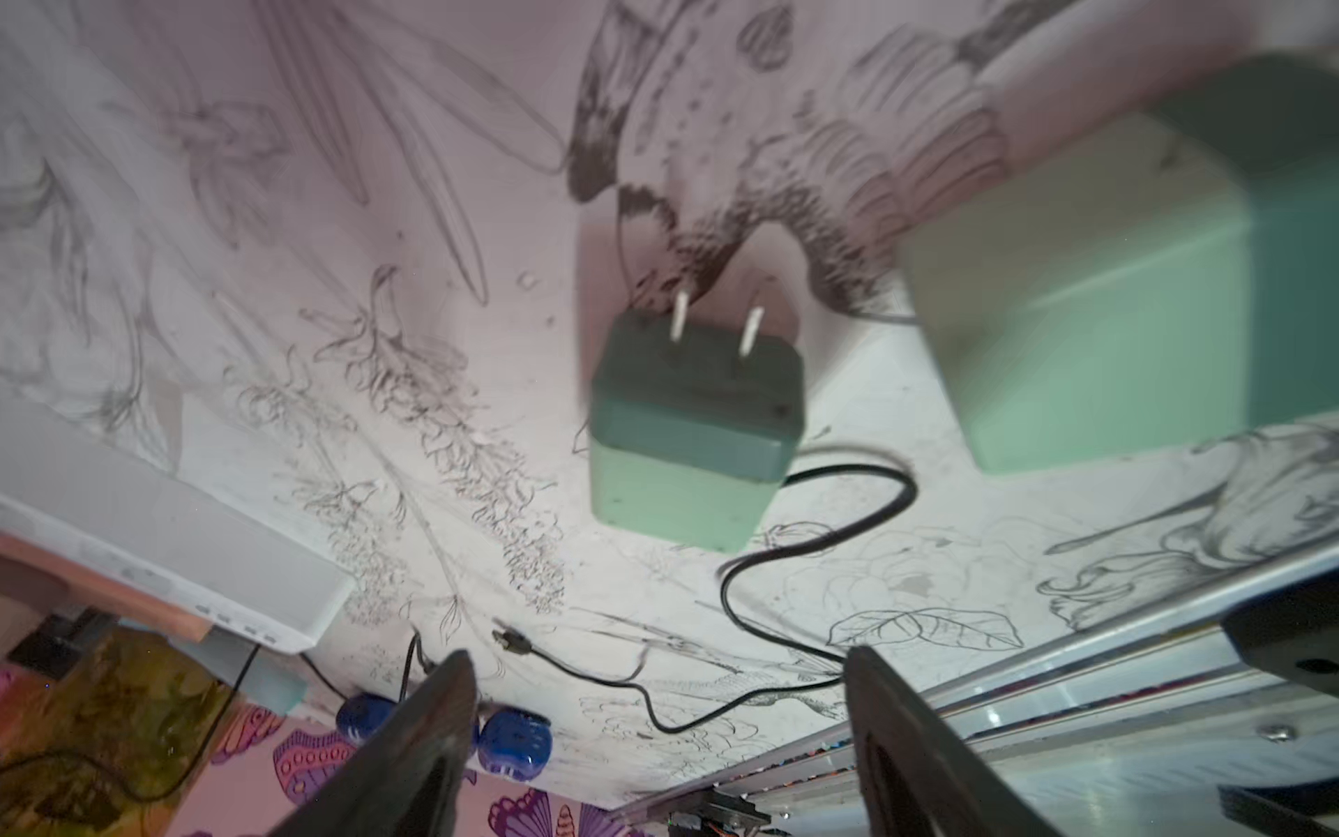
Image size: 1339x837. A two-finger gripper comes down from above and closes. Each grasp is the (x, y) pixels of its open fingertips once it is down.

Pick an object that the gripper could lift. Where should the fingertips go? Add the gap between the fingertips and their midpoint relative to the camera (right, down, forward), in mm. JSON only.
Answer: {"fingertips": [[561, 374], [824, 437]], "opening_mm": 63, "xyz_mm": [8, -1, 110]}

